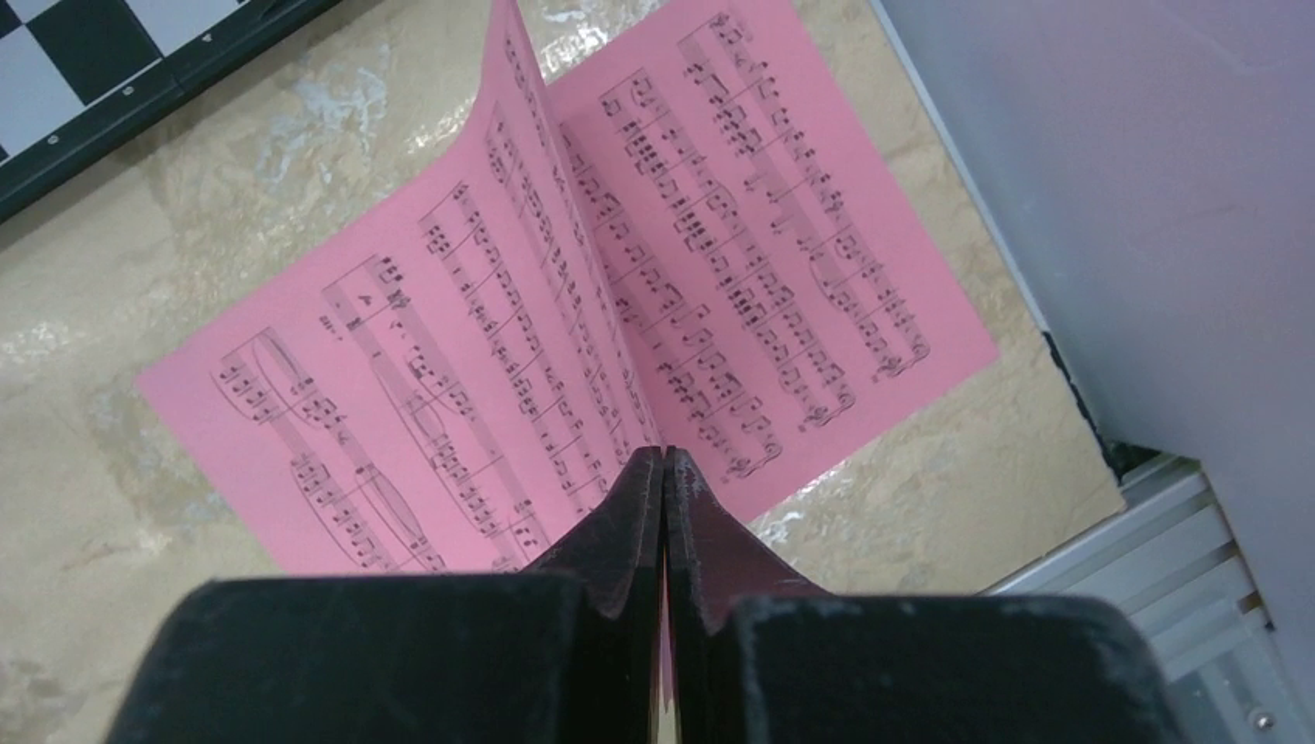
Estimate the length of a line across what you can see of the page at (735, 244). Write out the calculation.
Real span ~ 13.5 cm
Edge pixels: (620, 314), (881, 158)
Span in the image = sqrt((881 - 620)**2 + (314 - 158)**2) = 304 px
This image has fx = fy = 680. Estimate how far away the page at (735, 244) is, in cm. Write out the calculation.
Depth = focal length * real span / span in the image = 680 * 13.5 / 304 = 30.2 cm
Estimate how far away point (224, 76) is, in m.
0.275
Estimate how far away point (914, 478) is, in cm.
31.7
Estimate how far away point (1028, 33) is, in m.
0.258
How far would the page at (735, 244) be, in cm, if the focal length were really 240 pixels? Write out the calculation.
Depth = focal length * real span / span in the image = 240 * 13.5 / 304 = 10.7 cm
